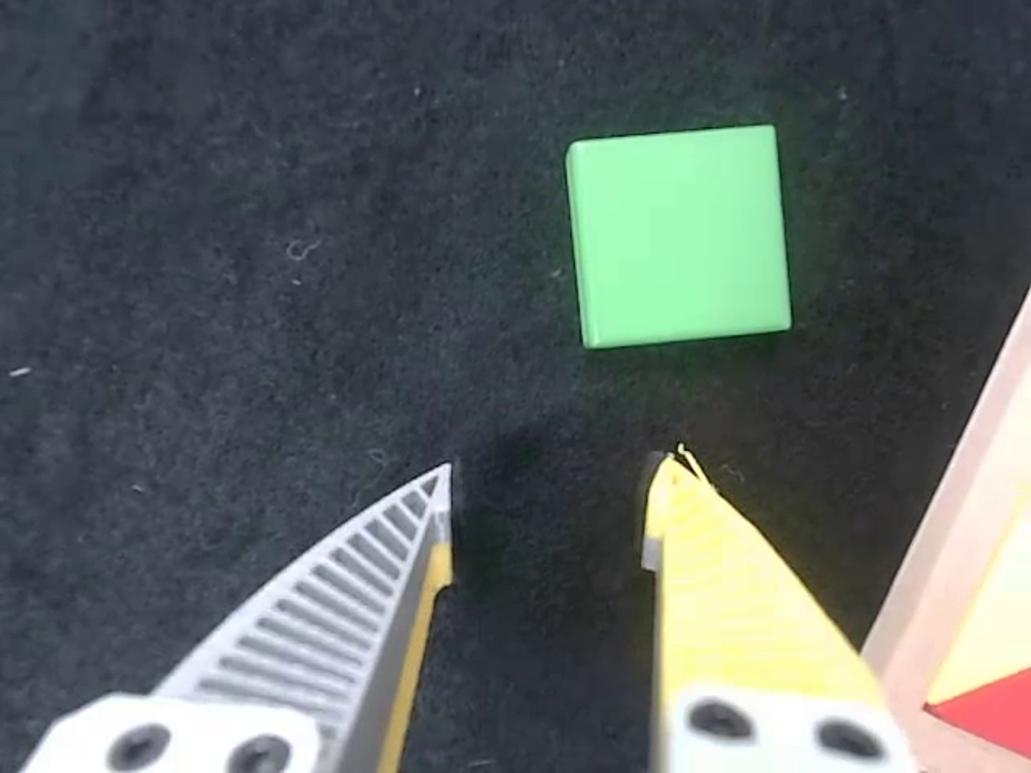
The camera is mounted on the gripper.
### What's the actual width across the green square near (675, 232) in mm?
approx. 36mm

